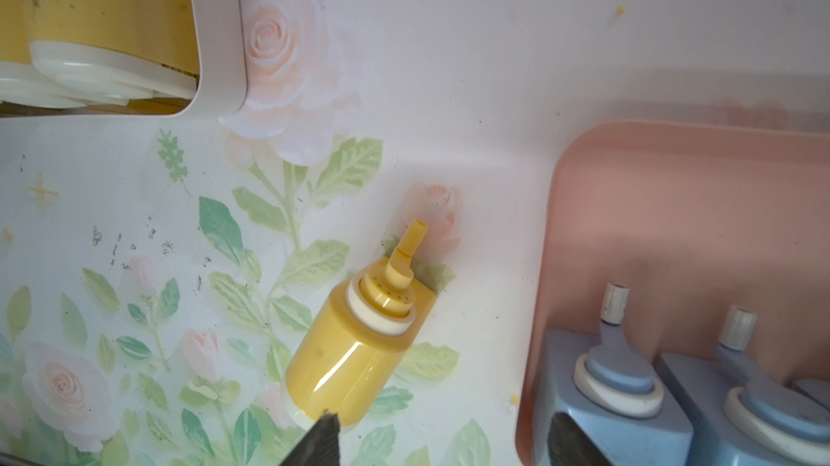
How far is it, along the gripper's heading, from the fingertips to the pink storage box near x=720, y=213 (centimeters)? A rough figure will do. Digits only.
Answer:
10
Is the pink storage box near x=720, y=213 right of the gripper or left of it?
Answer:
right
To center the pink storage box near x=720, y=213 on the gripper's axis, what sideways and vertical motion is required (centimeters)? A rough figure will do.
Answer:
right 15; up 2
